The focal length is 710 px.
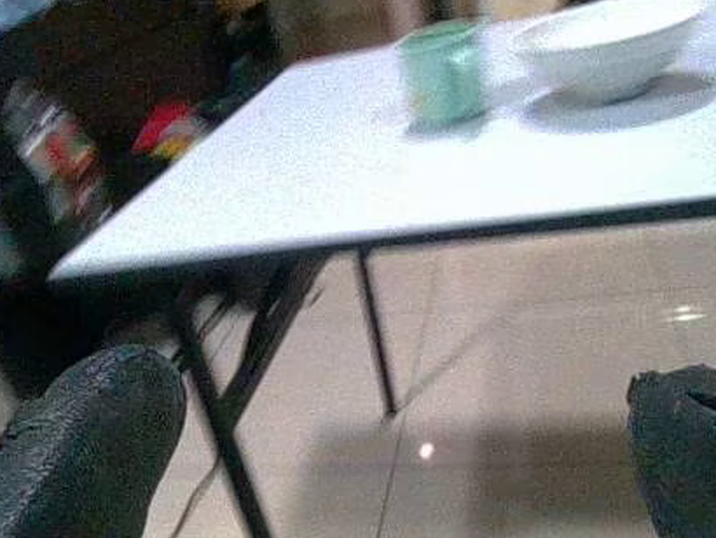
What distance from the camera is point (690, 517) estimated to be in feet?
0.269

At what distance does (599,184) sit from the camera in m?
0.480

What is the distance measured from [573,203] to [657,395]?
38.4cm

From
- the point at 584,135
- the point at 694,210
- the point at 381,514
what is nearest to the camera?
the point at 694,210

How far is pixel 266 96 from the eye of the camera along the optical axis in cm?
96.8

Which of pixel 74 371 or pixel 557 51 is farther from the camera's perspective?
pixel 557 51

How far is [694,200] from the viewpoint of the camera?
429mm

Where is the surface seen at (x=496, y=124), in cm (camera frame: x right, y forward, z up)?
(12.0, 63.7, 12.4)

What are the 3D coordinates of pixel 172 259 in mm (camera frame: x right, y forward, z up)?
(-142, 544, 7)

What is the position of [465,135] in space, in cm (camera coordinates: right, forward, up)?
(9.3, 63.3, 11.5)

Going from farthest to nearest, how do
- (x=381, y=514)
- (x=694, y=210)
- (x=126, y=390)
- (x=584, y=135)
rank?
(x=381, y=514) → (x=584, y=135) → (x=694, y=210) → (x=126, y=390)

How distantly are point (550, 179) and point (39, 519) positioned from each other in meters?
0.481

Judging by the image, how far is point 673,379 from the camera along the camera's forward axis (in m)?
0.092

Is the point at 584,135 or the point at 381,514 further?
the point at 381,514

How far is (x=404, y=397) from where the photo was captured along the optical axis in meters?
1.298

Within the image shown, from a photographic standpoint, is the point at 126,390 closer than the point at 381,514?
Yes

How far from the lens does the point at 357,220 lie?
519 millimetres

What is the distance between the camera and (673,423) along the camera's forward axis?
0.287ft

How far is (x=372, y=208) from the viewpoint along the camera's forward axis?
53.2 cm

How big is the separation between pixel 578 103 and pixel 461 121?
10.2 cm

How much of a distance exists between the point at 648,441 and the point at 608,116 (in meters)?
0.542

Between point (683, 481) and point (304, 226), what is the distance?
46.2cm
